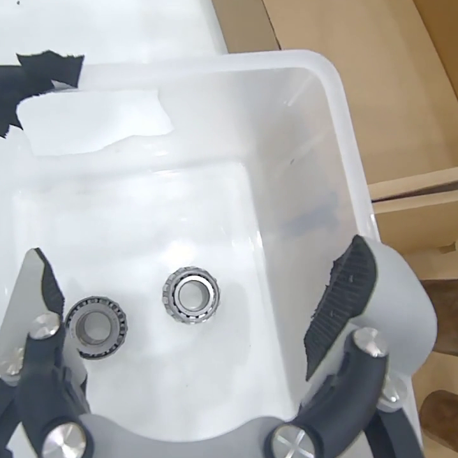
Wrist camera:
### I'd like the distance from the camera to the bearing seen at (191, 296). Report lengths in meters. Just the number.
0.203

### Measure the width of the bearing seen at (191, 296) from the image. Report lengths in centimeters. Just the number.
3.7

